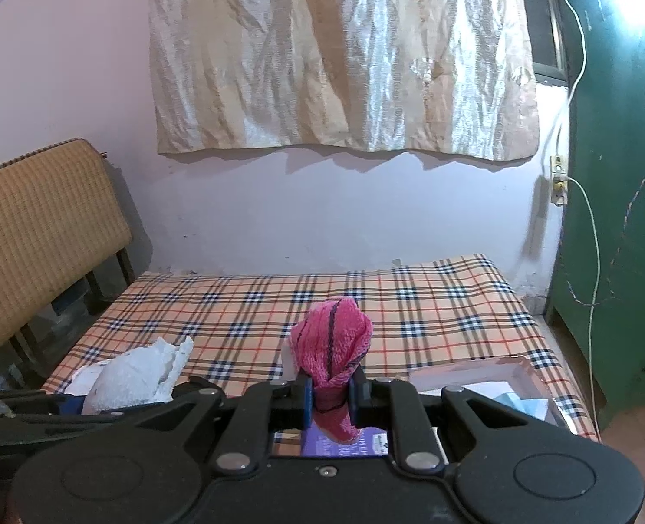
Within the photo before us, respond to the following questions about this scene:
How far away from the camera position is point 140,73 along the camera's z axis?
0.897 meters

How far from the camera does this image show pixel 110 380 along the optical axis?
15.2 cm

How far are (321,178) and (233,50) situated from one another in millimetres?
526

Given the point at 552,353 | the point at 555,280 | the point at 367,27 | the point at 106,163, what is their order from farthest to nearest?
the point at 106,163 > the point at 555,280 > the point at 367,27 > the point at 552,353

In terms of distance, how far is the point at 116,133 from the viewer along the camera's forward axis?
1018 mm

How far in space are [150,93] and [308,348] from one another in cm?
120.9

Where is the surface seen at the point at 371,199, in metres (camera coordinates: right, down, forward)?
(0.158, -0.202, 1.031)

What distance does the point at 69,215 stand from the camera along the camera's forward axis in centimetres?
79.0

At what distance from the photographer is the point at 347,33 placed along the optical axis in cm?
75.8

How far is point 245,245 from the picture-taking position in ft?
3.826

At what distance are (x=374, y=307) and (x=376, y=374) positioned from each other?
0.505 ft

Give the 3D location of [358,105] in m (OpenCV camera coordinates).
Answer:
(0.104, -0.462, 0.874)

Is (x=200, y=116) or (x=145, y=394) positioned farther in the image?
(x=200, y=116)

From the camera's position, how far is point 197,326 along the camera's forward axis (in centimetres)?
55.7

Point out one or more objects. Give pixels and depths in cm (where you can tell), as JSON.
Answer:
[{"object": "clear bin", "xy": [530, 367]}, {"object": "upright pink towel", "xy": [333, 350], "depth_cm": 11.7}]

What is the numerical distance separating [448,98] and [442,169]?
233 millimetres

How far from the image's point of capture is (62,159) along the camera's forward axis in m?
0.777

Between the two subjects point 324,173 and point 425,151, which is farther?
point 324,173
